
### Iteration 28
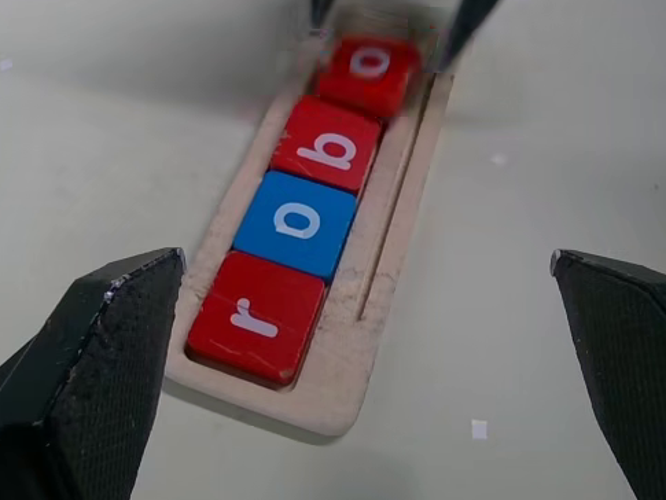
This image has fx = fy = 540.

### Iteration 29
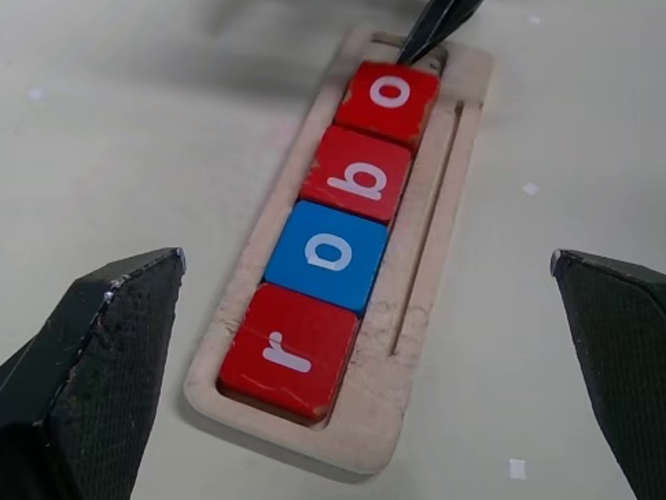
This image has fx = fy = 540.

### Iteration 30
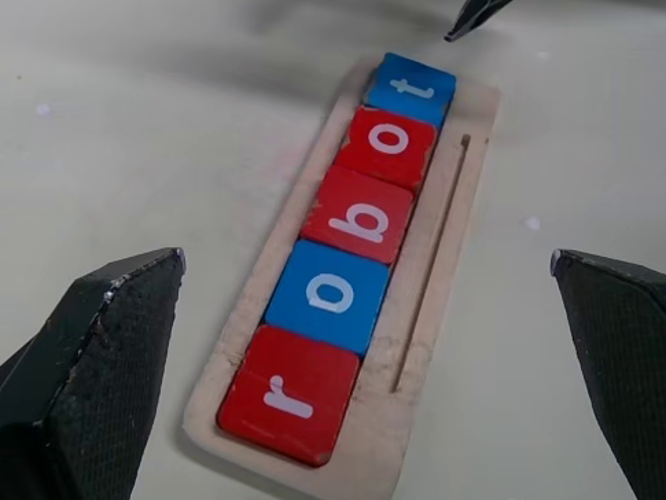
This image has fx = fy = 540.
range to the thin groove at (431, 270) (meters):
0.174
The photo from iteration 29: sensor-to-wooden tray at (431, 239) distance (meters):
0.172
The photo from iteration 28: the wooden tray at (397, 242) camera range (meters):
0.169
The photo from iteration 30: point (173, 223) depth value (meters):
0.173
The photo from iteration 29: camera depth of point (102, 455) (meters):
0.069
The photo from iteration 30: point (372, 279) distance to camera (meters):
0.164
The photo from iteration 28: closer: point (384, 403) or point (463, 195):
point (384, 403)
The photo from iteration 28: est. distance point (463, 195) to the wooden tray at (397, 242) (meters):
0.032
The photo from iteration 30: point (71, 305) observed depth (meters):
0.072
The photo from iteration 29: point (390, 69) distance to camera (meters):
0.199
